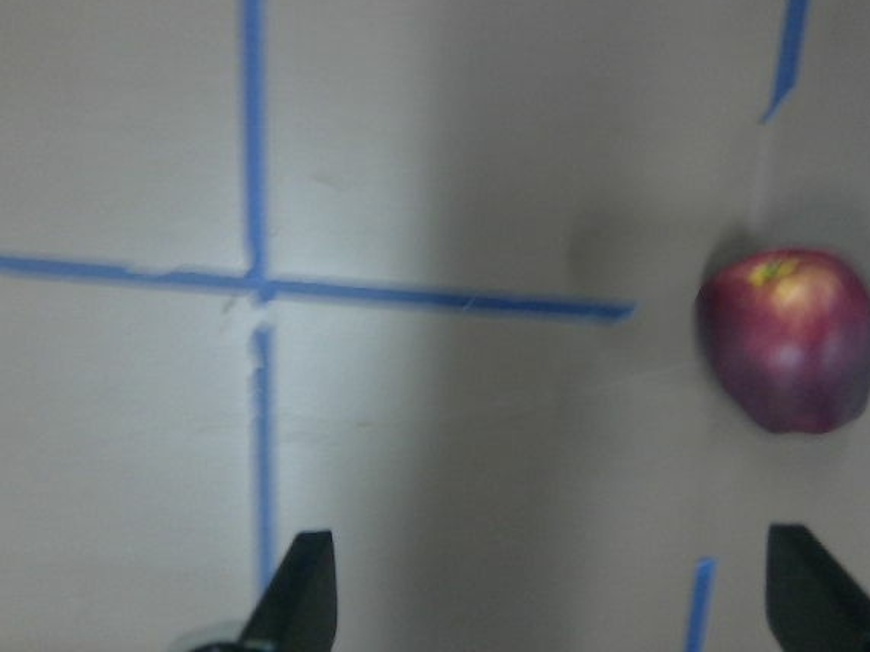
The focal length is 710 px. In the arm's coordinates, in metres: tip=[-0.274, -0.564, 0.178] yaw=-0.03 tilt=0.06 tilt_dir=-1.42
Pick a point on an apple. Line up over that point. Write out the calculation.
Apple: at (786, 316)
Spot straight below the gripper: (514, 335)
Gap right in the image ≈ 0.109 m
Gap up in the image ≈ 0.020 m
Image right, in the arm's axes = (cos(yaw), sin(yaw)) = (cos(-0.03), sin(-0.03)) = (1.000, -0.030)
Image up, in the arm's axes = (-sin(yaw), cos(yaw)) = (0.030, 1.000)
Move = gap right × image right + gap up × image up = 0.109 × (1.000, -0.030) + 0.020 × (0.030, 1.000) = (0.110, 0.017) m
Target = tip + move = (-0.274, -0.564) + (0.110, 0.017) = (-0.164, -0.547) m
Distance to move = √(0.110² + 0.017²) = 0.111 m
Lined up to begin with (within 0.02 m)? 0.111 ≥ 0.02, so no
